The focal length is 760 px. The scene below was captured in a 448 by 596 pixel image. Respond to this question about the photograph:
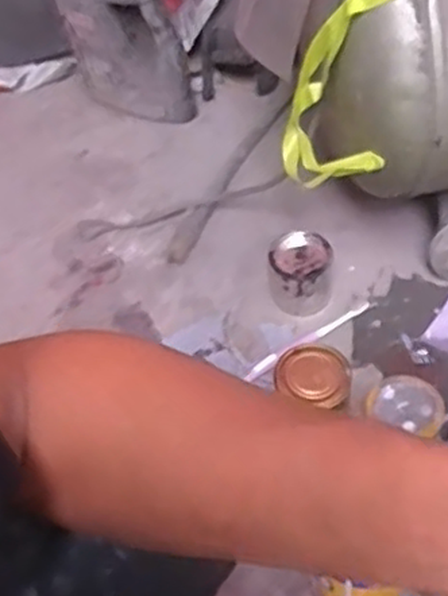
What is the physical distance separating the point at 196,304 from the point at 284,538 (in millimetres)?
668

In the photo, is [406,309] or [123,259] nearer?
[406,309]

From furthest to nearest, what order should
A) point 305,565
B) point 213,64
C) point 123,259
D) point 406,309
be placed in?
1. point 213,64
2. point 123,259
3. point 406,309
4. point 305,565

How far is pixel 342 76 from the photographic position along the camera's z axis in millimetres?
671

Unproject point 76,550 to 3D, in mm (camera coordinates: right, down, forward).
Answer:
(-65, 113, 353)

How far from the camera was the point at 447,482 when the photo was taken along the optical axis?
0.818 ft

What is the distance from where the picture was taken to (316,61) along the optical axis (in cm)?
68.3

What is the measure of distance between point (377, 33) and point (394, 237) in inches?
15.10

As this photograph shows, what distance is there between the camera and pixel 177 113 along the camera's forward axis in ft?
3.683

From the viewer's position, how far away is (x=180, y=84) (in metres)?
1.078

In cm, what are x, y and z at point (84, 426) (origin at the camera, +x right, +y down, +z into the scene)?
(-5.3, 5.0, 30.4)

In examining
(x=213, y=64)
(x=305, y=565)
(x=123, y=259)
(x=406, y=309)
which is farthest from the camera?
(x=213, y=64)

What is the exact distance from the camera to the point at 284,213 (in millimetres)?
977

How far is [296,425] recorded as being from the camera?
0.918 ft

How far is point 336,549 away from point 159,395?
88mm

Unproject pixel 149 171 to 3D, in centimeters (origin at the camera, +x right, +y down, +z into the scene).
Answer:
(-10.3, -18.0, 108.7)

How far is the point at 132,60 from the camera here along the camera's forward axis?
3.522ft

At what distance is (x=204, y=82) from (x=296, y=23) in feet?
1.698

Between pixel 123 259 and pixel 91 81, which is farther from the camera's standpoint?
pixel 91 81

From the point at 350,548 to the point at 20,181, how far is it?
93.2 cm

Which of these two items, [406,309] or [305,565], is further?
[406,309]

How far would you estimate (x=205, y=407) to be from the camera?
11.54 inches

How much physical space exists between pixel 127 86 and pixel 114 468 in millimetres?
898
